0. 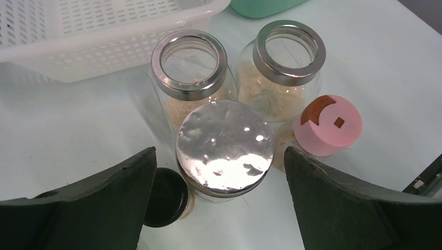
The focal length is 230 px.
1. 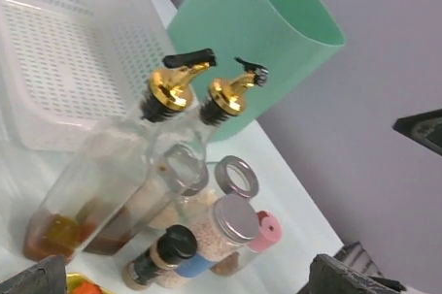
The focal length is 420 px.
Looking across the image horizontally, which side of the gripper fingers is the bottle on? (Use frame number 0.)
Right.
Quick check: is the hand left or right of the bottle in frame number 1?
Right.
